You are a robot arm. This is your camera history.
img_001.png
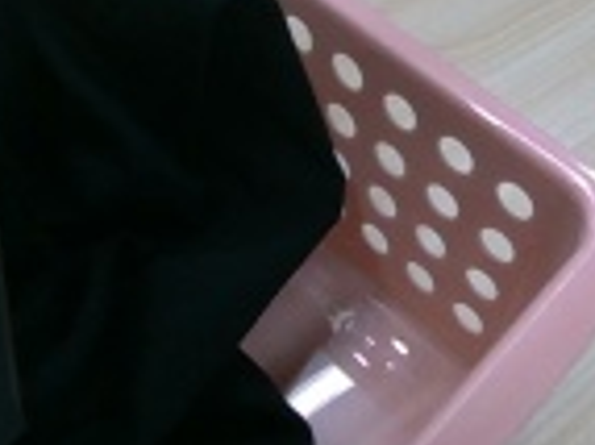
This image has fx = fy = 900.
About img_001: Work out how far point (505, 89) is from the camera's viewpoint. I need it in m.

0.28 m

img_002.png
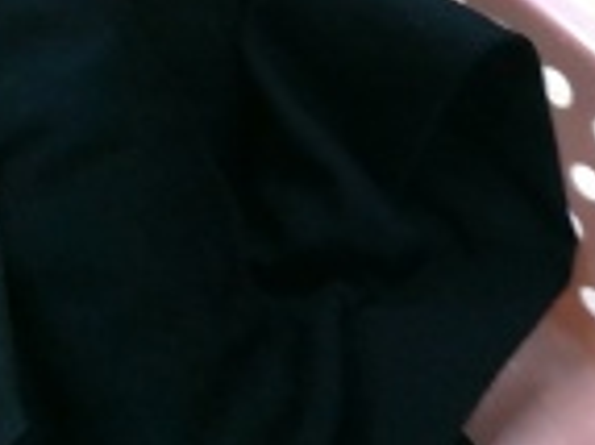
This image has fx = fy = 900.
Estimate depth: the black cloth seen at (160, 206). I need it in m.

0.15 m

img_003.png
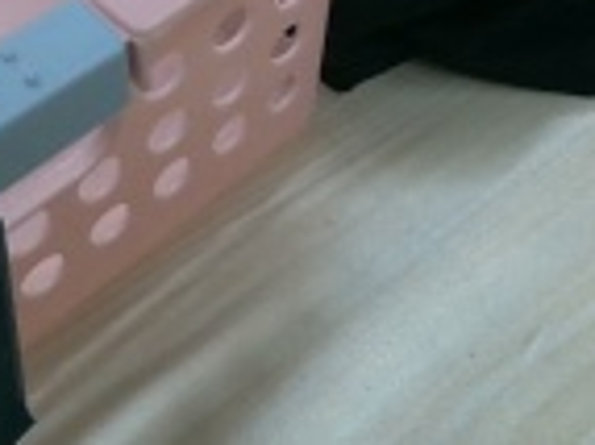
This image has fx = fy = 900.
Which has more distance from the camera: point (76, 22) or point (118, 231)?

point (118, 231)

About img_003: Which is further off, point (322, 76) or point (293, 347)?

point (322, 76)

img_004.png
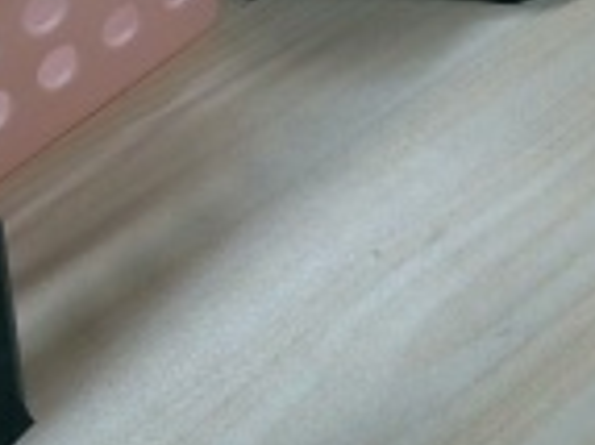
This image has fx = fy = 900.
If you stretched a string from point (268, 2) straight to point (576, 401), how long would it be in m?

0.11 m

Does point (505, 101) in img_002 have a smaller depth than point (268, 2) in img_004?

yes

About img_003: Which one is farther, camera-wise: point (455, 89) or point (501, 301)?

point (455, 89)

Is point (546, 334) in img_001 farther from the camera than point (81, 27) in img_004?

no

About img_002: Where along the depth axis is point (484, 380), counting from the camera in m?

0.18 m

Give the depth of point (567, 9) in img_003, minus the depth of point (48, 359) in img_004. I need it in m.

0.03 m

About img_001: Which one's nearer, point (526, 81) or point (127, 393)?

point (127, 393)

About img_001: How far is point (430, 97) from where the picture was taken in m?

0.17 m

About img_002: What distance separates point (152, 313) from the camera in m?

0.14 m

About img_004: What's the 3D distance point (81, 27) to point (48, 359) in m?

0.06 m

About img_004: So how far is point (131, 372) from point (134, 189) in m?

0.04 m

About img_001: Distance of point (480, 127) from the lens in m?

0.17 m

